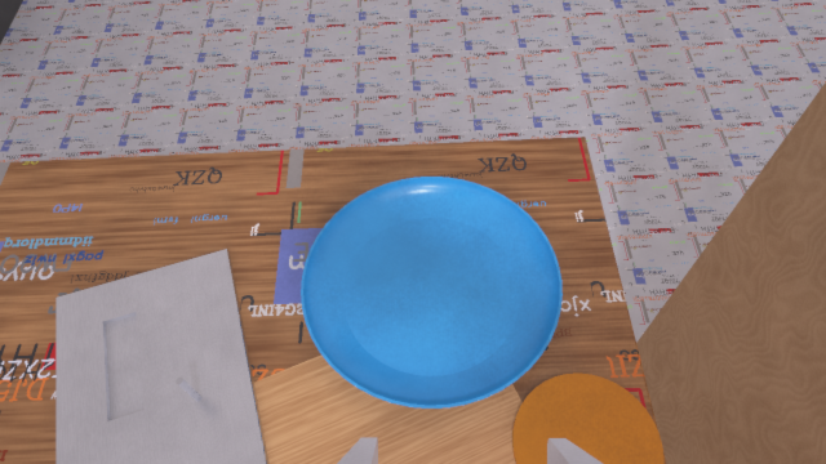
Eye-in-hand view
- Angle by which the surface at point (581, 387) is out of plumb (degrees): 90°
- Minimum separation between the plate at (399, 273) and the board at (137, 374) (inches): 2.0 inches
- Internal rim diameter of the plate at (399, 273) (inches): 7.9 inches
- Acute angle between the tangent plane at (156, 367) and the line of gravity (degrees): 90°
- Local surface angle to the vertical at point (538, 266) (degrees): 59°
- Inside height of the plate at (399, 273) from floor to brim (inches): 0.8 inches
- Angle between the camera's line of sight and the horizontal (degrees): 57°
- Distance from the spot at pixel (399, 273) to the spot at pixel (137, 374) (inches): 8.5 inches
